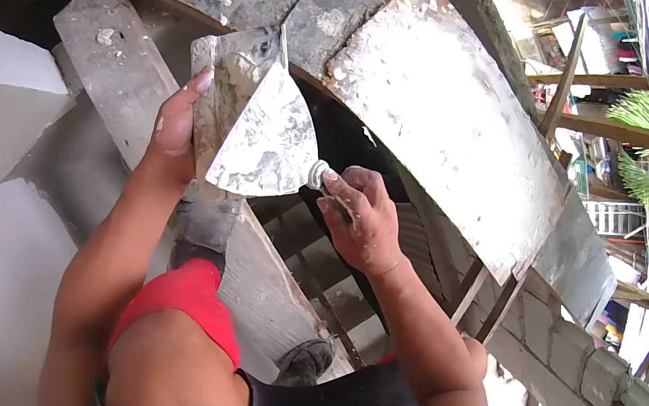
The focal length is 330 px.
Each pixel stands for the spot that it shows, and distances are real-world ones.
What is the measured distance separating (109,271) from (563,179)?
1083mm

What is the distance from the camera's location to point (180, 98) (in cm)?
31.3

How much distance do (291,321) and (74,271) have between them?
0.509m

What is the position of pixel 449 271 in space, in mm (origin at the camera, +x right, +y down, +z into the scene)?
(839, 434, 2026)

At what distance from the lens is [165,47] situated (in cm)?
54.2

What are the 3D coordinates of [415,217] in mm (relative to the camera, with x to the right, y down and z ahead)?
(568, 81, 1974)

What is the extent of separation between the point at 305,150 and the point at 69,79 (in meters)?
0.536

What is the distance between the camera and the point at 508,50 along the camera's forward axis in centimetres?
77.2

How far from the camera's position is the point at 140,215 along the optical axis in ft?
1.017

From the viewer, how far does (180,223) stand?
0.537 meters

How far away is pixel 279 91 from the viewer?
328 millimetres

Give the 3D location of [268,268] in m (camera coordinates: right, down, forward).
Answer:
(-0.114, 0.133, 0.650)

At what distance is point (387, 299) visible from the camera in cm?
40.8

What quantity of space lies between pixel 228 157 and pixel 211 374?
189 mm

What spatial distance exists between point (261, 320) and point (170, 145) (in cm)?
47.8

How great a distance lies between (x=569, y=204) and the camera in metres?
0.812

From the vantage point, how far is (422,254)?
2.032 metres
